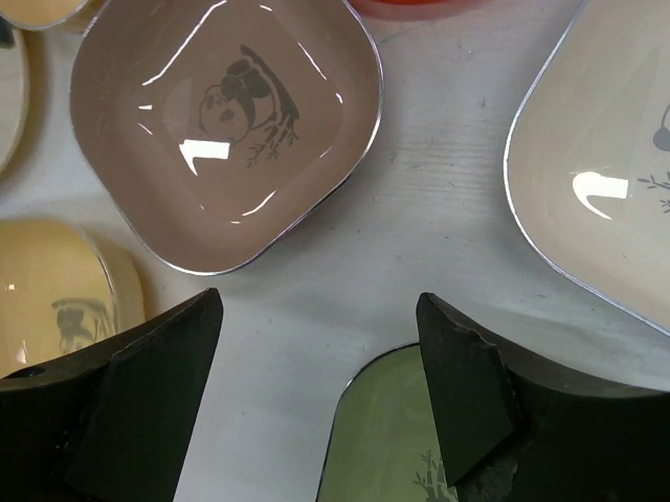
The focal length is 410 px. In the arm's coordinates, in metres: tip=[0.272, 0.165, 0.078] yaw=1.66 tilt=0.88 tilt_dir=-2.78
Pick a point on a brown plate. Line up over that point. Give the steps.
Brown plate: at (224, 114)
Where the gripper would land: (360, 285)
Gap right in the image ≈ -0.075 m
Gap up in the image ≈ 0.090 m
Image right, in the arm's axes = (cos(yaw), sin(yaw)) = (cos(1.66), sin(1.66)) = (-0.089, 0.996)
Image up, in the arm's axes = (-sin(yaw), cos(yaw)) = (-0.996, -0.089)
Move = gap right * image right + gap up * image up = -0.075 * (-0.089, 0.996) + 0.090 * (-0.996, -0.089) = (-0.083, -0.083) m
New position = tip + move = (0.272, 0.165) + (-0.083, -0.083) = (0.189, 0.082) m
Distance to move = sqrt((-0.083)^2 + (-0.083)^2) = 0.117 m
Lined up already (within 0.02 m)? 0.117 >= 0.02, so no
